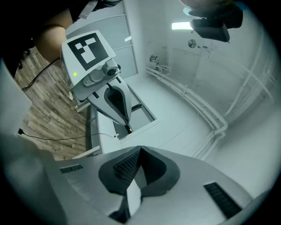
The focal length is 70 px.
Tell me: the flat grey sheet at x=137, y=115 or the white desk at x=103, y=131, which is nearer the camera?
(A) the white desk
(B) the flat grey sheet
(A) the white desk
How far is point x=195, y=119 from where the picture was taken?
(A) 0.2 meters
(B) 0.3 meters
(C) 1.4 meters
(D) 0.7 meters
(C) 1.4 meters
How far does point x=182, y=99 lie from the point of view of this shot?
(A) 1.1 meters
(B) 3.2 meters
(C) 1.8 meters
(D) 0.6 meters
(C) 1.8 meters
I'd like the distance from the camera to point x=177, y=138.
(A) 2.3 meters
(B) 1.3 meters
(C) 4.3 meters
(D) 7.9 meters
(B) 1.3 meters
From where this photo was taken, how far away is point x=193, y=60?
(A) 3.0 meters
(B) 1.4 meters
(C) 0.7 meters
(B) 1.4 meters
